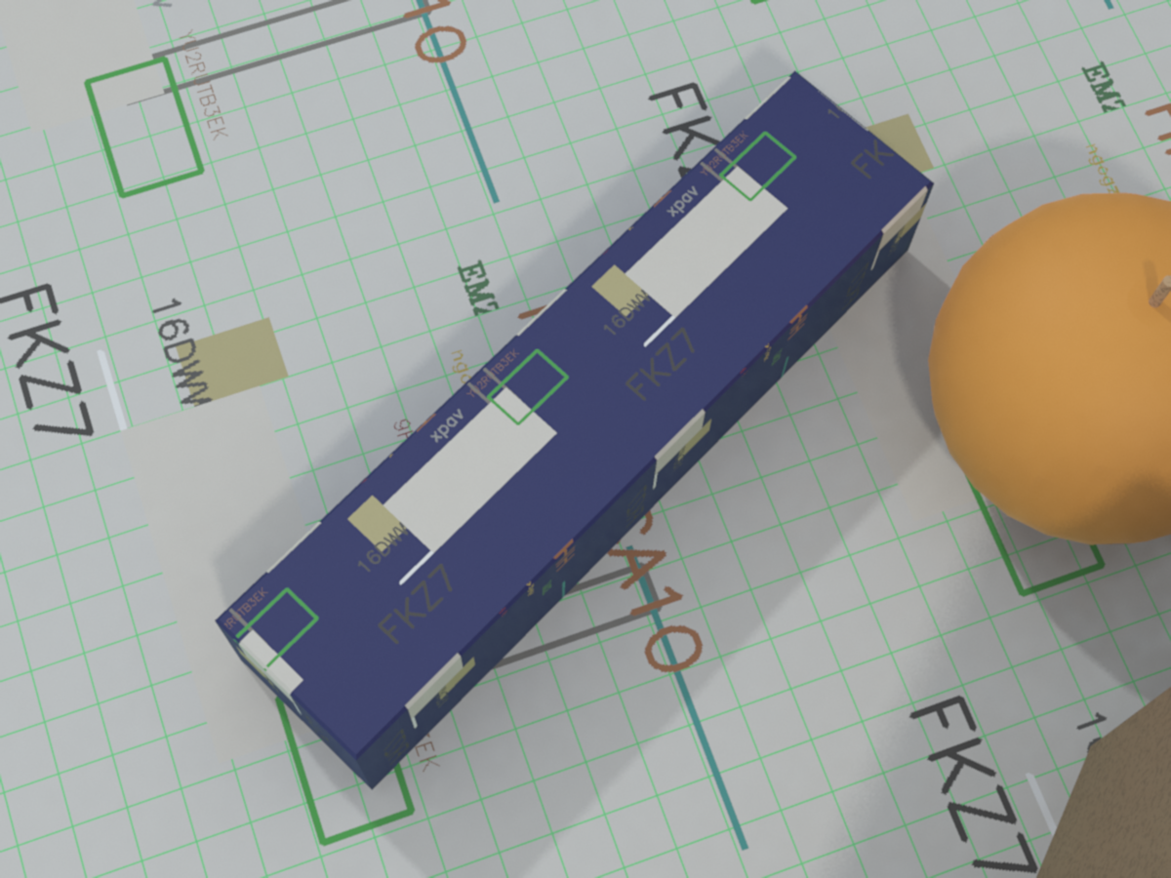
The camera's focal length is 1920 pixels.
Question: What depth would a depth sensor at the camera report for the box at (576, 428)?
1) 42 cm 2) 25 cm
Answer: 1

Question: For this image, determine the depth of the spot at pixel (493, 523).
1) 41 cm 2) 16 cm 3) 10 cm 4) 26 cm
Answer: 1

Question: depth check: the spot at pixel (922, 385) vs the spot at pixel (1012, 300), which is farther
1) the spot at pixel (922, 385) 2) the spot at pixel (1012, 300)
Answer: 1

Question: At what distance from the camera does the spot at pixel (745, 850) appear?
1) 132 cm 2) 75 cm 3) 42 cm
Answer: 3

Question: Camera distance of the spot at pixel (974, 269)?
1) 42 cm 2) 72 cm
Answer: 1

